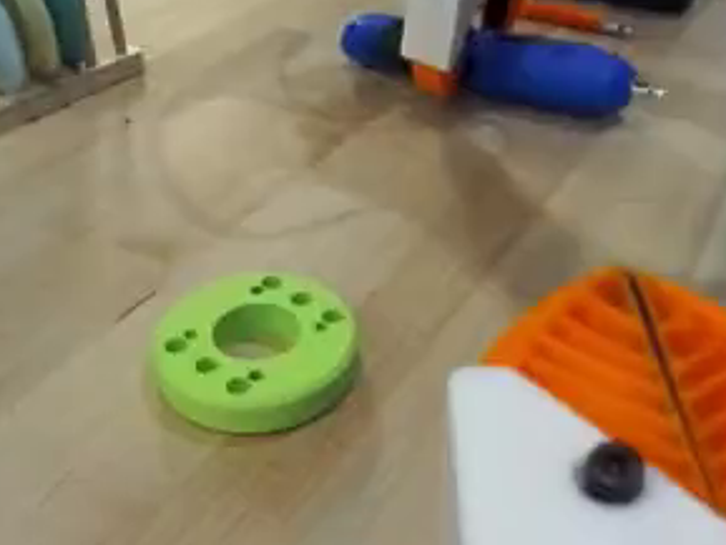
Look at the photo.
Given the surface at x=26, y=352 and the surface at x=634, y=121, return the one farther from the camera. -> The surface at x=634, y=121.
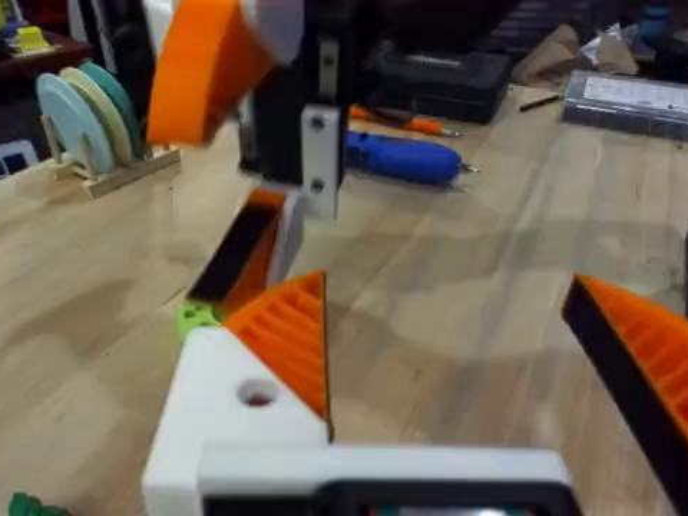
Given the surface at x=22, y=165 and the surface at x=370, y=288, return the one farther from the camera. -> The surface at x=22, y=165.
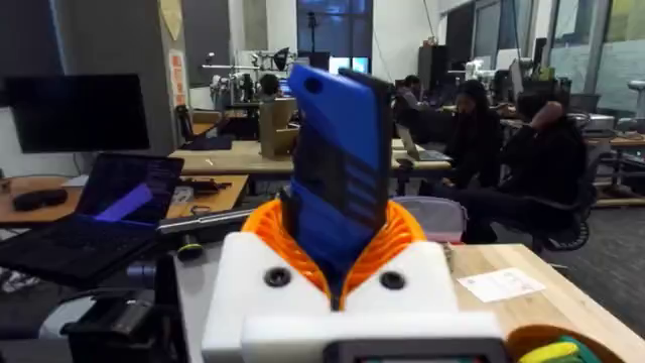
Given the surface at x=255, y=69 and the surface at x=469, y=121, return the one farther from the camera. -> The surface at x=255, y=69.
